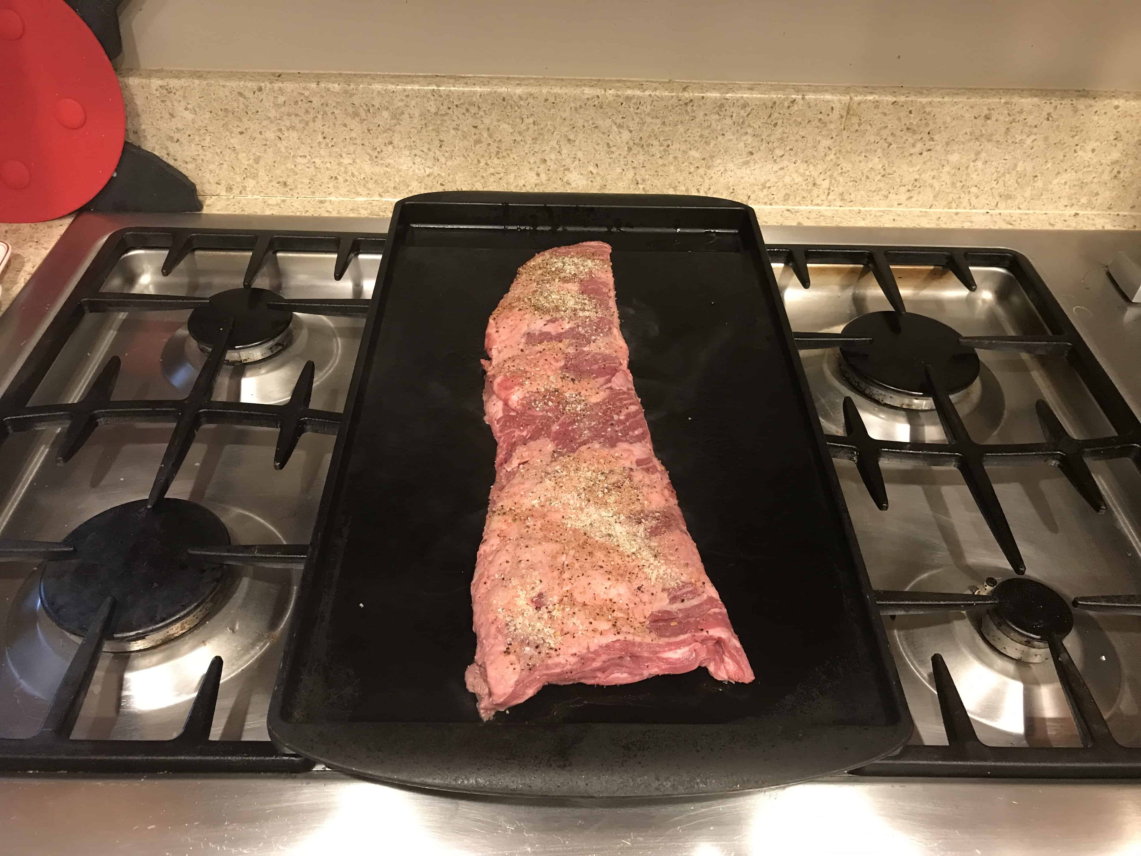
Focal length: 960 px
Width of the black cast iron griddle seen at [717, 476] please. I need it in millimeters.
Approximately 324 millimeters.

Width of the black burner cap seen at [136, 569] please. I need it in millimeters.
Approximately 109 millimeters.

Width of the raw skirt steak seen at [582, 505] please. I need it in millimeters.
Approximately 108 millimeters.

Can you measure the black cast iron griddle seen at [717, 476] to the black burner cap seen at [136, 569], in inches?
Approximately 13.6 inches.

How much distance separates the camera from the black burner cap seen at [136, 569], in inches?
Approximately 21.0 inches.

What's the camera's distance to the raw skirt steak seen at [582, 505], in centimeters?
Approximately 57.4 centimeters.

